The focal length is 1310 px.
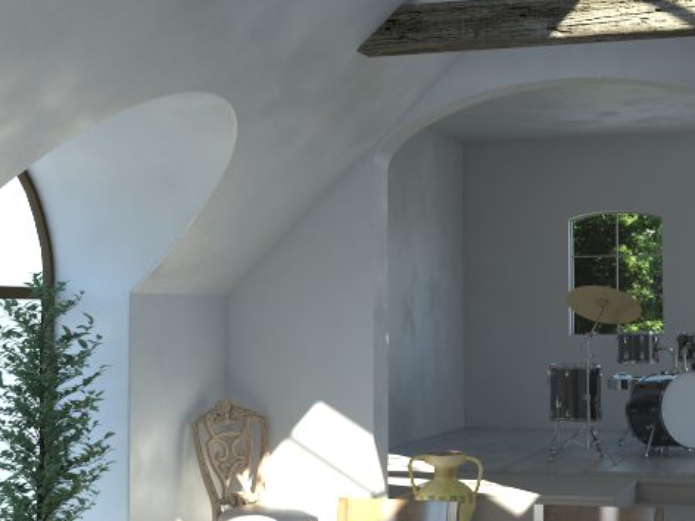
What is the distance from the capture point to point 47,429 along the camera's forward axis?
6893 mm

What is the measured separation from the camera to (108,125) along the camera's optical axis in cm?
704

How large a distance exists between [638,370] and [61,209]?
6.92 meters

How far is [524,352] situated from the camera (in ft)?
43.3

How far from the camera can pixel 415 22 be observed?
694 cm

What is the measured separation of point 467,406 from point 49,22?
8977mm

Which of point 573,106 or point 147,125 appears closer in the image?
point 147,125

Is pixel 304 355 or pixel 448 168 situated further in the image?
pixel 448 168

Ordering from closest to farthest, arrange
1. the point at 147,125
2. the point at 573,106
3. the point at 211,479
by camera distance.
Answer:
the point at 147,125 → the point at 211,479 → the point at 573,106

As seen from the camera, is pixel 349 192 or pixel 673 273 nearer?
pixel 349 192

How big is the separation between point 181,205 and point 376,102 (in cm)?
133

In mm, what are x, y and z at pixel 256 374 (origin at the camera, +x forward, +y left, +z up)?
(8605, 578, -738)

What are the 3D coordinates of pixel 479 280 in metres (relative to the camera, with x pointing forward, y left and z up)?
(13.41, -1.36, -0.21)

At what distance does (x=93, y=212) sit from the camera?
25.0 ft

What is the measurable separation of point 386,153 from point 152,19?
3.14 meters

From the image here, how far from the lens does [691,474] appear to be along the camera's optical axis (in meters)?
9.25

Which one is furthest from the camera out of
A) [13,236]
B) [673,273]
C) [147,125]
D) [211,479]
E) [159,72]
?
[673,273]

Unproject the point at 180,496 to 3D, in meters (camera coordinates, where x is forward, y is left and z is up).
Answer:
(8.10, 1.00, -1.43)

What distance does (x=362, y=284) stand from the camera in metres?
8.35

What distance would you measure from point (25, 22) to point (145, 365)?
313cm

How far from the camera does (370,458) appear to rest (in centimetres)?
829

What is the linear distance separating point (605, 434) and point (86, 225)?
20.8ft

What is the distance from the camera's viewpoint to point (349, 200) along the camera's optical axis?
331 inches
